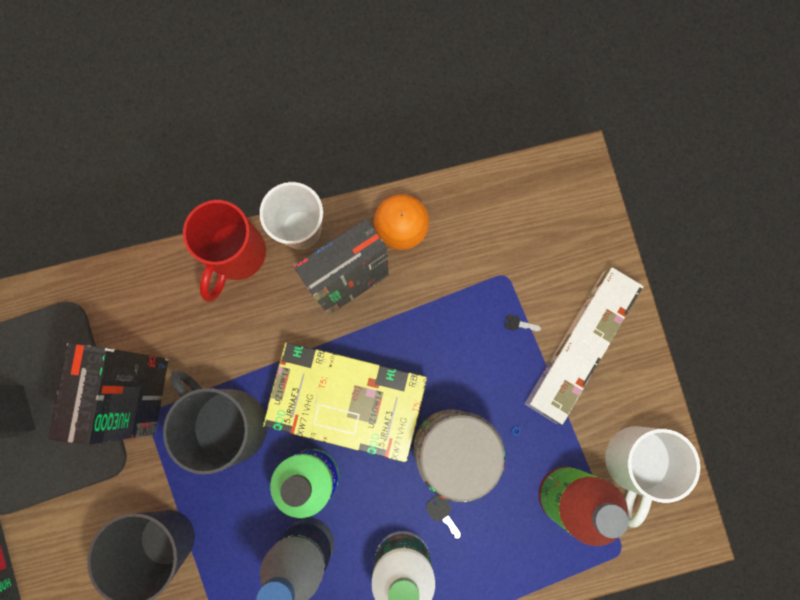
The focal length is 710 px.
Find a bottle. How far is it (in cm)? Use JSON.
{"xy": [304, 483], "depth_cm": 70.0}
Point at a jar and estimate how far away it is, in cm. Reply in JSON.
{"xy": [459, 455], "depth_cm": 69.1}
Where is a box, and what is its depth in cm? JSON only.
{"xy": [345, 402], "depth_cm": 78.4}
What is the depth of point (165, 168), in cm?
158.8
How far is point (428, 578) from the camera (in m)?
0.705
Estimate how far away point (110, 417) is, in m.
0.698
